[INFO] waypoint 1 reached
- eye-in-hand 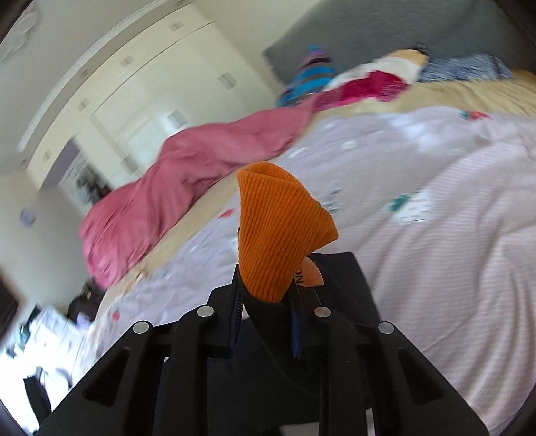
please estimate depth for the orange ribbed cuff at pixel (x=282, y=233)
9.4 centimeters
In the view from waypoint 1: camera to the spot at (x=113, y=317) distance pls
57.3 centimeters
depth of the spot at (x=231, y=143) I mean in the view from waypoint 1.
98.8 centimeters
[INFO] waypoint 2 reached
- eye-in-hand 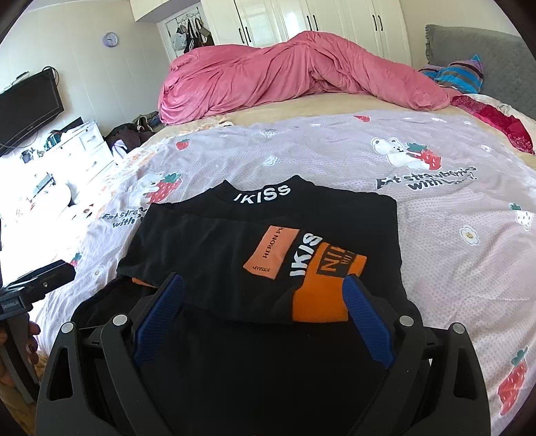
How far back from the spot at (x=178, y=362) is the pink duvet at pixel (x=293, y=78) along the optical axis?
77.8 centimeters
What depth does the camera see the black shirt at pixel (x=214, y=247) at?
26.1 centimeters
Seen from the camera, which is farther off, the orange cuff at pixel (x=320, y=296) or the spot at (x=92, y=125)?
the spot at (x=92, y=125)
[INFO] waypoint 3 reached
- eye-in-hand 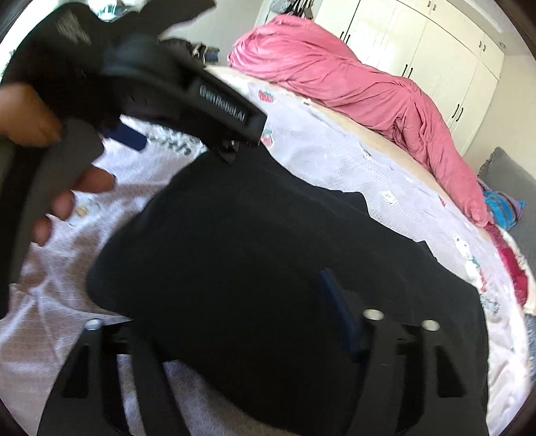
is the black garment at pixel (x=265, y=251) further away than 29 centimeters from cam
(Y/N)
N
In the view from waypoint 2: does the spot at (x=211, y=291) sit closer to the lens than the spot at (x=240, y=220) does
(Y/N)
Y
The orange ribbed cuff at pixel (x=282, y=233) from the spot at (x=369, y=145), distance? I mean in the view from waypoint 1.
40.1 centimeters
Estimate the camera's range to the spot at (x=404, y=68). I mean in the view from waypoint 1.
51.5 centimeters
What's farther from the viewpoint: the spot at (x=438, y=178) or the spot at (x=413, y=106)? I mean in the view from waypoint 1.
the spot at (x=413, y=106)
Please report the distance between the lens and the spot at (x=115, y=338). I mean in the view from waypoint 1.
46.1 centimeters
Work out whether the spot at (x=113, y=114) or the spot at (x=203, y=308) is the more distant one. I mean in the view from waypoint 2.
the spot at (x=113, y=114)
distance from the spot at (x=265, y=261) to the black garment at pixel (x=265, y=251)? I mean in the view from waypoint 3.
0.8 centimeters
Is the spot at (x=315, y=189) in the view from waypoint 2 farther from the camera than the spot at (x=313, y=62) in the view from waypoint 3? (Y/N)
N
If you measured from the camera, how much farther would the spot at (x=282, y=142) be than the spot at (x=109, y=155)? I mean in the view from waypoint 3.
13.8 centimeters
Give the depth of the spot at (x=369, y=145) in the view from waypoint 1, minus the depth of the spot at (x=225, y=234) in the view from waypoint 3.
26.9 centimeters
